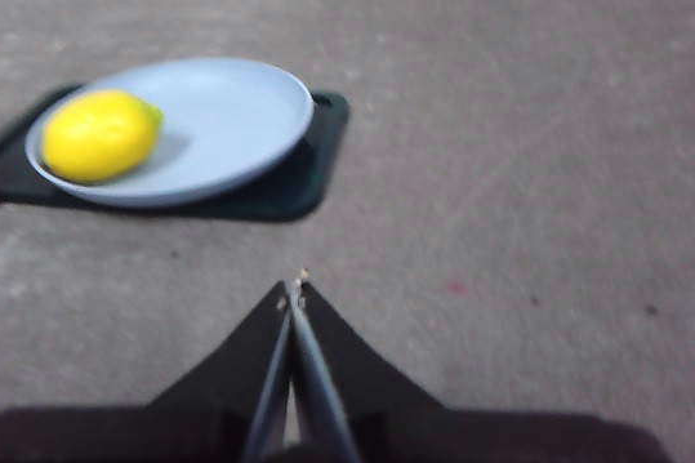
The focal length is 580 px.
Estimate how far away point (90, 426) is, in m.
0.056
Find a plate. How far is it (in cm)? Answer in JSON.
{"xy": [237, 114], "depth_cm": 45.1}
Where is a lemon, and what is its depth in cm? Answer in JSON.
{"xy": [103, 133], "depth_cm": 36.7}
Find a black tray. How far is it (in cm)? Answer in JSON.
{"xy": [0, 176], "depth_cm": 42.2}
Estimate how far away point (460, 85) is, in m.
0.486
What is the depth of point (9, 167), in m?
0.431
